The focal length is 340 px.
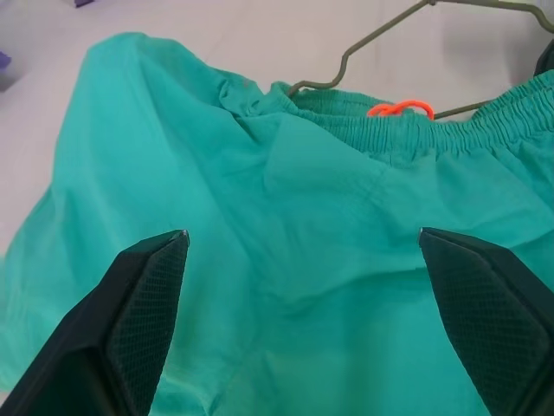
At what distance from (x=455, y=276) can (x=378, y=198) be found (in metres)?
0.074

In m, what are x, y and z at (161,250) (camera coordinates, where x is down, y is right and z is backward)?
(0.010, -0.028, -0.083)

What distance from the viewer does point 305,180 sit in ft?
0.546

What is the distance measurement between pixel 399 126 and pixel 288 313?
0.131 metres

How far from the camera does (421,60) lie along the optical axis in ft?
1.003

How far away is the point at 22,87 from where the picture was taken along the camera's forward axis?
374 mm

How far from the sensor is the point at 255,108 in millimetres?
220

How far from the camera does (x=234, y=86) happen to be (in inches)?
9.28

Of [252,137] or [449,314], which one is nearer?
[449,314]

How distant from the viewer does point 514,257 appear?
0.075 m

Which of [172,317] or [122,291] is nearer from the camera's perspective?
[122,291]

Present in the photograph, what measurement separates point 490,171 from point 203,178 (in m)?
0.149

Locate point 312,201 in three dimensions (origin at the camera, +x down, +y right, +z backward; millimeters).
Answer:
(-4, 17, -165)

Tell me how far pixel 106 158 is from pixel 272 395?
0.135 m

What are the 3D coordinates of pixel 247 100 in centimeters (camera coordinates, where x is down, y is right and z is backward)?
(-7.2, -2.0, -22.7)

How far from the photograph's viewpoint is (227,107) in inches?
8.69

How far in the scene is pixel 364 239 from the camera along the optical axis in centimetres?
15.5

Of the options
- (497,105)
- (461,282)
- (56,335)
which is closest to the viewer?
(56,335)

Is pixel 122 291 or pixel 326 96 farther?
pixel 326 96

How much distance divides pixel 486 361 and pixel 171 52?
22.5 centimetres

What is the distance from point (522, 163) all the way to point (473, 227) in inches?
2.58

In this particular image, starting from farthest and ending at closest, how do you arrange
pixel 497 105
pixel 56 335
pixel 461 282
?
pixel 497 105 > pixel 461 282 > pixel 56 335

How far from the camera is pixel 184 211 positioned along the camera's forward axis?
157 mm
